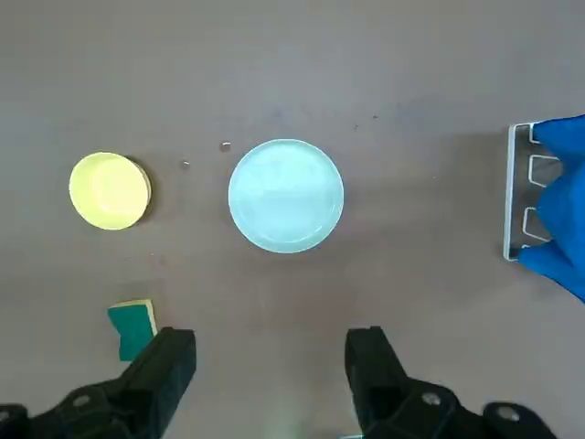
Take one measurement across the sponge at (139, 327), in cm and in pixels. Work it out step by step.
Actual size ≈ 6.4 cm
Edge pixels: (118, 333), (155, 324)
Size in pixels = √((155 − 118)² + (333 − 324)²) = 38 px
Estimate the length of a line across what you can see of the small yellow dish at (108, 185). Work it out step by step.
Actual size ≈ 11.7 cm
Edge pixels: (91, 224), (125, 157)
Size in pixels = √((125 − 91)² + (224 − 157)²) = 75 px
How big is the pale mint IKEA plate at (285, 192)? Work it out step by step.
Actual size ≈ 18.2 cm
Edge pixels: (228, 196), (343, 196)
Size in pixels = 343 − 228 = 115 px
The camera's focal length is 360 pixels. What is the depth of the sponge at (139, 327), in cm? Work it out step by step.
Distance from the camera = focal length × actual size / size in pixels = 360 × 6.4 / 38 = 60.6 cm
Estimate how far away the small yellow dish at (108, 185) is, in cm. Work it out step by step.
Distance from the camera = focal length × actual size / size in pixels = 360 × 11.7 / 75 = 56.2 cm
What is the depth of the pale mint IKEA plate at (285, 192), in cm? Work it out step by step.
Distance from the camera = focal length × actual size / size in pixels = 360 × 18.2 / 115 = 57.0 cm
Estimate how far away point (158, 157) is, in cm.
56.7
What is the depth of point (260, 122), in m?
0.554
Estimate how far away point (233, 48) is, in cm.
52.8
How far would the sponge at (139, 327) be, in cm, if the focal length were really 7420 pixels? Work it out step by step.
Distance from the camera = focal length × actual size / size in pixels = 7420 × 6.4 / 38 = 1249.7 cm
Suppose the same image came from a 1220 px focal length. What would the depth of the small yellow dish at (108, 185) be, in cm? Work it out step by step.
Distance from the camera = focal length × actual size / size in pixels = 1220 × 11.7 / 75 = 190.3 cm
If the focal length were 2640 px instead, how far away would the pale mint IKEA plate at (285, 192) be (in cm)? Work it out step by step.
Distance from the camera = focal length × actual size / size in pixels = 2640 × 18.2 / 115 = 417.8 cm
